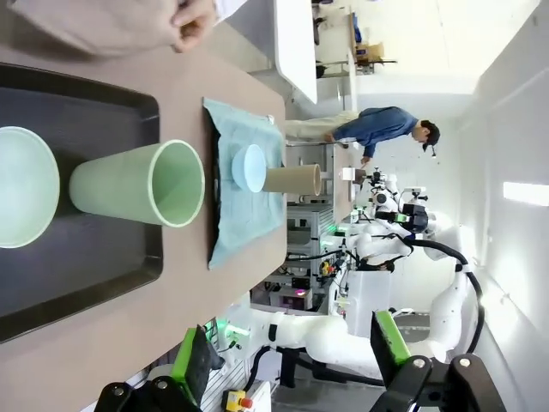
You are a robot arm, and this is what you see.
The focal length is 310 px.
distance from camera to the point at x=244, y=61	3.01 meters
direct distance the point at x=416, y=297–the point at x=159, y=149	5.95 meters
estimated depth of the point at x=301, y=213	3.14 meters
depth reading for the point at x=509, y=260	2.86 meters
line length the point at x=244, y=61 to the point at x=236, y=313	2.74 meters
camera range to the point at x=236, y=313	1.10 meters
